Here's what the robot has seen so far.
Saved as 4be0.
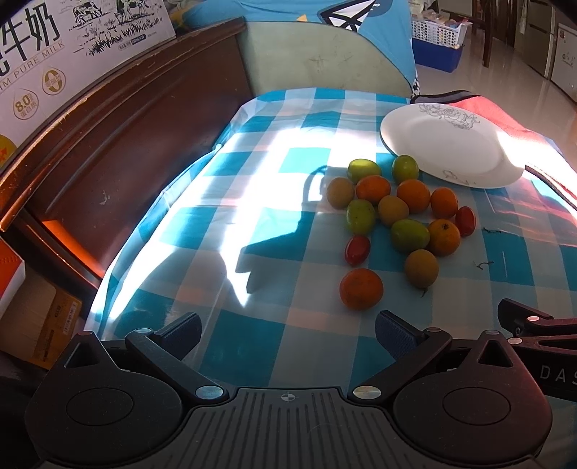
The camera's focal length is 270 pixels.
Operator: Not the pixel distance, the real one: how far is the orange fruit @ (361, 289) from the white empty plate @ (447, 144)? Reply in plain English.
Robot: It comes to 0.250m.
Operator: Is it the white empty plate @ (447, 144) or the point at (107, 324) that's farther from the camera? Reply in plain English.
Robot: the white empty plate @ (447, 144)
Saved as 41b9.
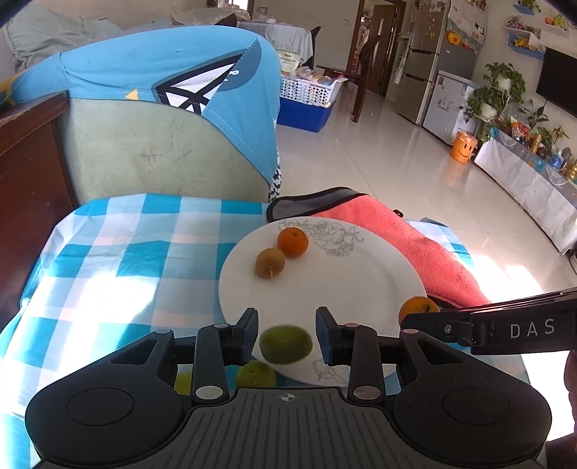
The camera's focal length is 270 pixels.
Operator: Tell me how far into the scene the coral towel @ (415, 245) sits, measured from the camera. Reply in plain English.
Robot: Close to 0.295m.
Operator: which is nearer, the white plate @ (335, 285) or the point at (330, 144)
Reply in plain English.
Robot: The white plate @ (335, 285) is the nearer one.
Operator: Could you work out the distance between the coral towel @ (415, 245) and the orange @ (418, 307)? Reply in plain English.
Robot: Estimated: 0.146m.
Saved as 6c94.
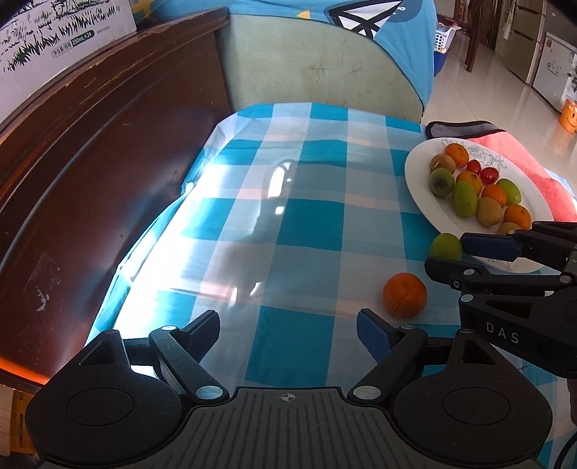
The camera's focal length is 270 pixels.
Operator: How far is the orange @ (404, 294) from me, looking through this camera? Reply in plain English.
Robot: Its depth is about 0.172m.
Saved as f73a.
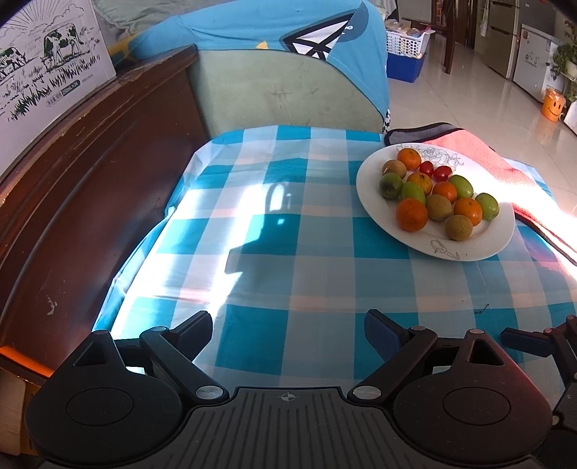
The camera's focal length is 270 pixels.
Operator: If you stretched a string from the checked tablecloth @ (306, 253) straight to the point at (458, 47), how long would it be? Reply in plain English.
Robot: Approximately 4.317m.
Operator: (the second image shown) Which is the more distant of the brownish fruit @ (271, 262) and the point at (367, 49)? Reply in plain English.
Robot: The point at (367, 49) sits farther back.
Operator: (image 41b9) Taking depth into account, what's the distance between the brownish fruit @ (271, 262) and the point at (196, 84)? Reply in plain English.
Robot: Around 0.223m, point to point.
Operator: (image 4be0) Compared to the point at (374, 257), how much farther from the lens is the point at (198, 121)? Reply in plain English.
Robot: About 0.125m further away.
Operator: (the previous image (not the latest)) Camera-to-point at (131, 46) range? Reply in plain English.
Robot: The point at (131, 46) sits about 0.140m away.
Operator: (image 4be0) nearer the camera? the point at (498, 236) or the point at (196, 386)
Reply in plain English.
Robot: Should be the point at (196, 386).
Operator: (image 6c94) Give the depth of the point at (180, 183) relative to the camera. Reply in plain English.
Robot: The depth is 0.298m.
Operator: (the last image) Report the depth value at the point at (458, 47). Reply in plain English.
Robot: Close to 2.438m.
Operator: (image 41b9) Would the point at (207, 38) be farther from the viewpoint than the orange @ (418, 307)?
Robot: yes
